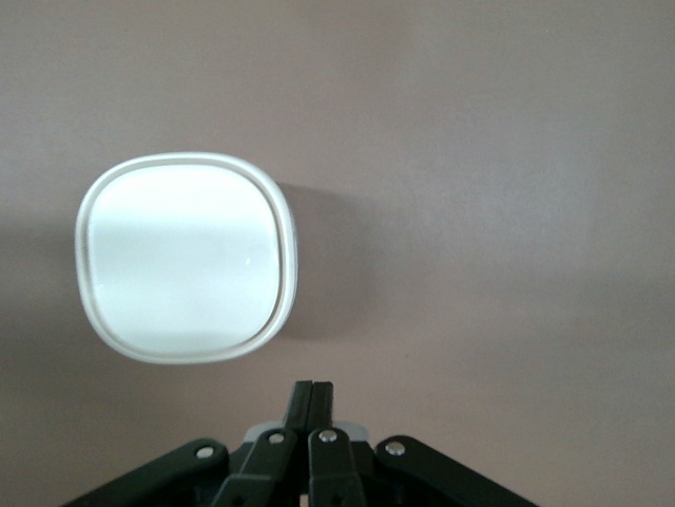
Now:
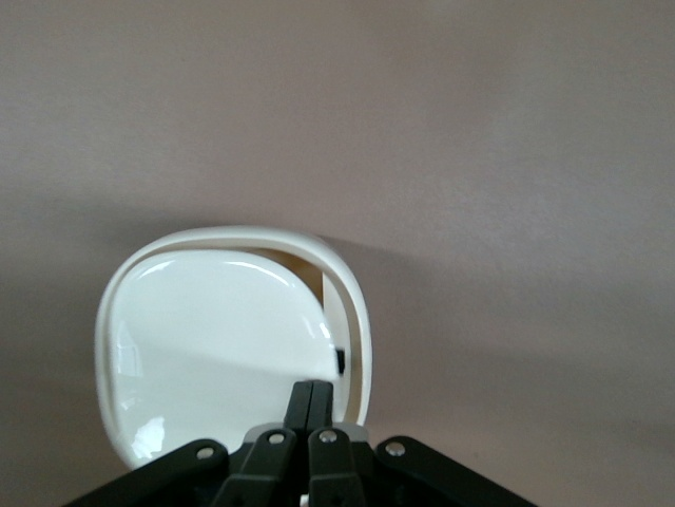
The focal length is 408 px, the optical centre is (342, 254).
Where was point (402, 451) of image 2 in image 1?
on the gripper
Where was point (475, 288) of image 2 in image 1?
[395, 212]
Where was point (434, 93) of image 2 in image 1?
[345, 49]
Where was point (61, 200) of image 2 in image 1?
[31, 162]
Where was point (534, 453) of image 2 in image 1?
[458, 350]
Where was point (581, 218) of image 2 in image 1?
[478, 146]
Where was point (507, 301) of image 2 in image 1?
[424, 221]
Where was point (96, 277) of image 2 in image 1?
[68, 228]
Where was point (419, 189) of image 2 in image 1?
[340, 131]
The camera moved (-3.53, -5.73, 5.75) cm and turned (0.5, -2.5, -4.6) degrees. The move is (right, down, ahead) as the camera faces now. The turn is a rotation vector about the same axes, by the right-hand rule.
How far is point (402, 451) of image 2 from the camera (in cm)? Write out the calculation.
Same point in image 1: it moves with the camera, so can't triangulate
Depth ≈ 10.0 cm
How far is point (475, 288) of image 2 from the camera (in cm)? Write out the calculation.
Same point in image 1: (395, 212)
Lens distortion: small
Corrected for the turn = (395, 212) rotated by (-0.5, 2.5, 4.6) degrees = (416, 220)
Disparity in y = 220 - 288 = -68 px
Pixels from centre = 220 - 254 = -34 px
Depth = (focal length · move down - pixels from centre · move ahead) / disparity = (408 · (-5.73) - (-34) · 5.75) / (-68) = (-2337.84 - (-195.5)) / (-68) = -2142.34 / (-68) = 31.5 cm
